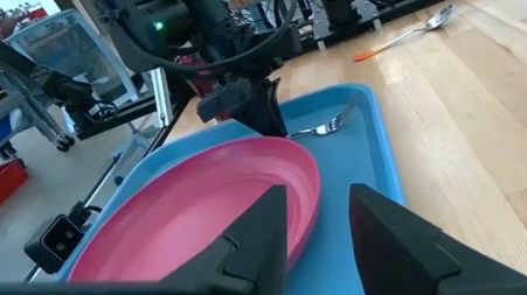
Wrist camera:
quick check: the fork near (332, 125) left or right of the tool tip Answer: right
In the wrist camera's image, what's the vertical gap between the plate near (177, 215) and the gripper's pointing direction (centimetres)? Answer: down by 17.5 cm
To get my fingers lined up with the plate near (177, 215), which way and how far do I move sideways (centimetres)? Answer: left by 13.6 cm
How far should I advance the hand so its fingertips are level with the fork near (332, 125) (centimetres)? Answer: 33.7 cm
